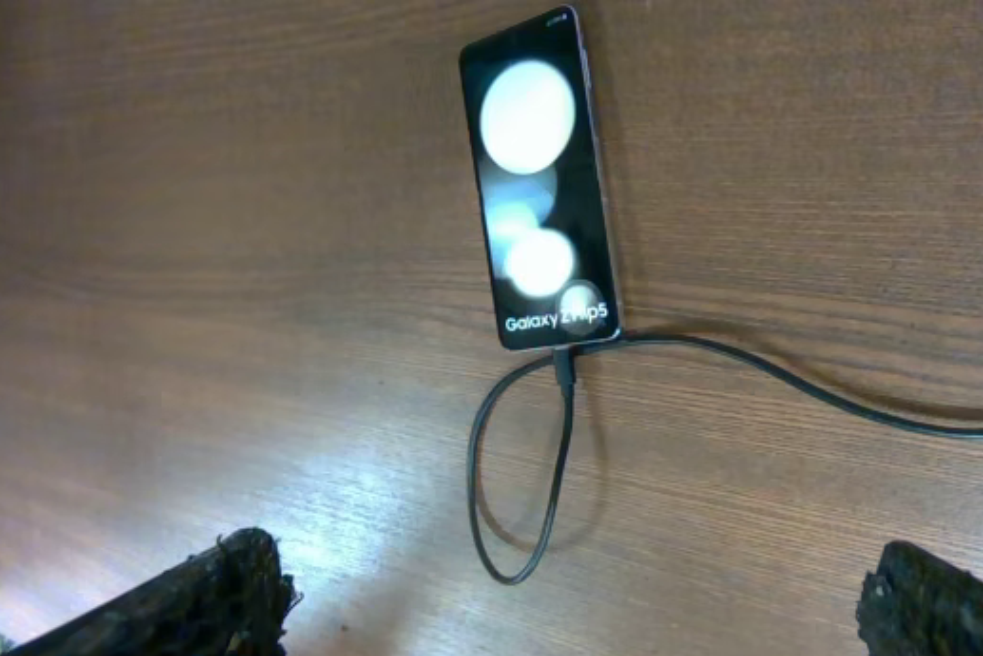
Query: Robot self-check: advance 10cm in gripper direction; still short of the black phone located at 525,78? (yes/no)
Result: Yes.
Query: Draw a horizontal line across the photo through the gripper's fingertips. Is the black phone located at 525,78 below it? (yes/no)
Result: No.
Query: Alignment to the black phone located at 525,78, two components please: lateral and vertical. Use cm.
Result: left by 3.0, then up by 6.2
